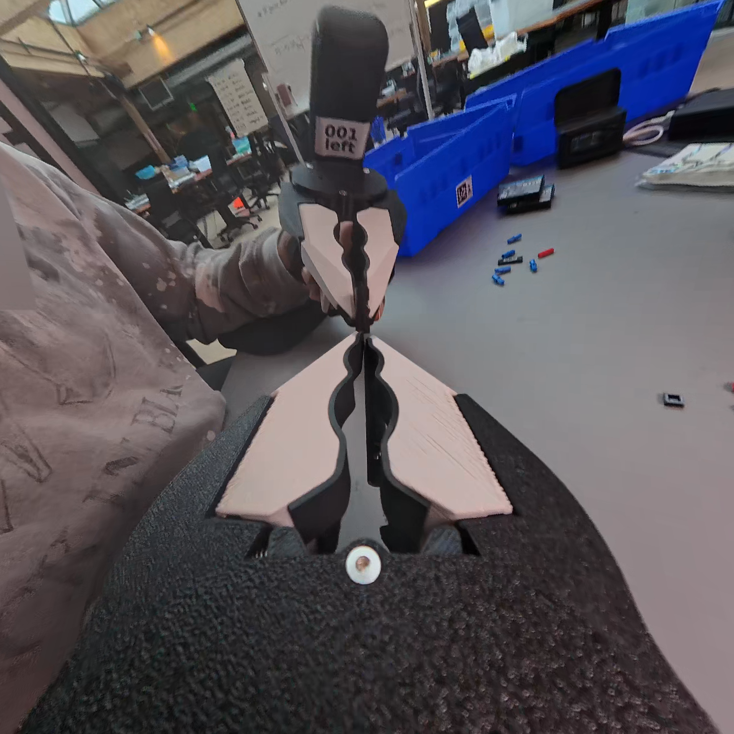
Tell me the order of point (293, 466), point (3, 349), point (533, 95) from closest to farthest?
point (293, 466), point (3, 349), point (533, 95)

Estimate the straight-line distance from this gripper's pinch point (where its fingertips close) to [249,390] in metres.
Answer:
0.228

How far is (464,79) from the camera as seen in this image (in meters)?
2.036

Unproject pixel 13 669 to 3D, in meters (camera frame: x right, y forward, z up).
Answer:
(-0.166, 0.144, -0.142)

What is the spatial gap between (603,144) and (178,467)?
637 millimetres

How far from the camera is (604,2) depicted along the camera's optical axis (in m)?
2.136

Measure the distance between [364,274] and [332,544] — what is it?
16.1 cm

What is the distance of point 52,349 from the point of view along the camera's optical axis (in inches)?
7.92

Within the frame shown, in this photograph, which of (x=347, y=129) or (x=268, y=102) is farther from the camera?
(x=268, y=102)

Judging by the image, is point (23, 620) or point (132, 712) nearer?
point (132, 712)

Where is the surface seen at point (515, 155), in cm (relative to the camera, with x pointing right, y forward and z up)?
(24.3, 50.5, 34.6)

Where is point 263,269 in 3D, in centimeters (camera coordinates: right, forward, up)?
(-11.7, 35.1, 11.1)

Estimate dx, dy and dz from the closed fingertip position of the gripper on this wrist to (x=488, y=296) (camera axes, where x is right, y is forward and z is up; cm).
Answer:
(12.0, 15.1, 5.5)

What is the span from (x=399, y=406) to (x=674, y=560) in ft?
0.473

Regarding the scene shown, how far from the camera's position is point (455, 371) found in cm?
24.9

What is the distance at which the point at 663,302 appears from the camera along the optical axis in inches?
8.82

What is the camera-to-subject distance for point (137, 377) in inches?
9.84

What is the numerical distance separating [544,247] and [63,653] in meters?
0.477

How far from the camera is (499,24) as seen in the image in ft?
10.544

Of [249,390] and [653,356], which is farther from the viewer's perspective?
[249,390]

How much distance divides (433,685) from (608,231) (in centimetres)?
39.8

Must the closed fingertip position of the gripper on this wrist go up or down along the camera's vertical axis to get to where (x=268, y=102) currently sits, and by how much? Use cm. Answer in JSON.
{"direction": "up", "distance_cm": 193.9}

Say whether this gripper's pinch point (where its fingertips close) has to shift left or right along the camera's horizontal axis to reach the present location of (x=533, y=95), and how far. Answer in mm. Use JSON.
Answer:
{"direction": "right", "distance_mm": 240}

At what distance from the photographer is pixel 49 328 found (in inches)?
8.01

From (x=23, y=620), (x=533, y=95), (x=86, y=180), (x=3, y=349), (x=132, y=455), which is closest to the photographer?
(x=23, y=620)

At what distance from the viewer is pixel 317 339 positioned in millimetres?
361

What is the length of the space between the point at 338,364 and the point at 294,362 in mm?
242
